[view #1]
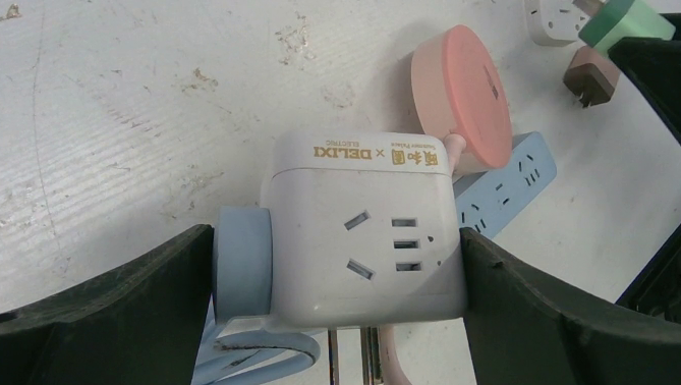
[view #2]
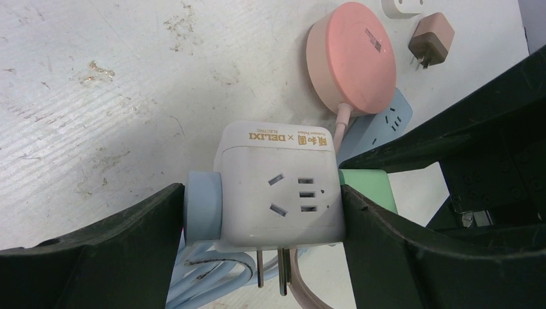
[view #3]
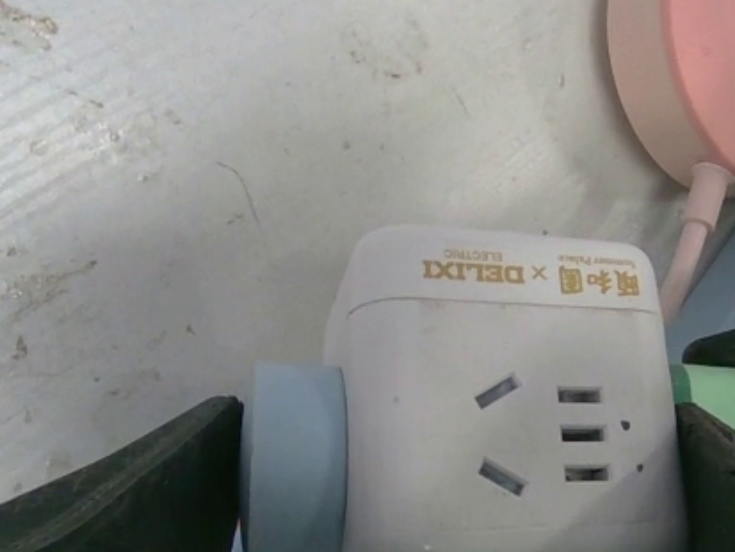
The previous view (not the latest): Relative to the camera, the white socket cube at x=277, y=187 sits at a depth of 12 centimetres.
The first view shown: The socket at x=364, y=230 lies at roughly 12 centimetres from the camera.
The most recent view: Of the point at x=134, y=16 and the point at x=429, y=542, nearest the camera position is the point at x=429, y=542.
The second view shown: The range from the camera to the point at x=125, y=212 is 10 centimetres.
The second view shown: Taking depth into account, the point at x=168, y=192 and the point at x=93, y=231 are 5 centimetres apart.
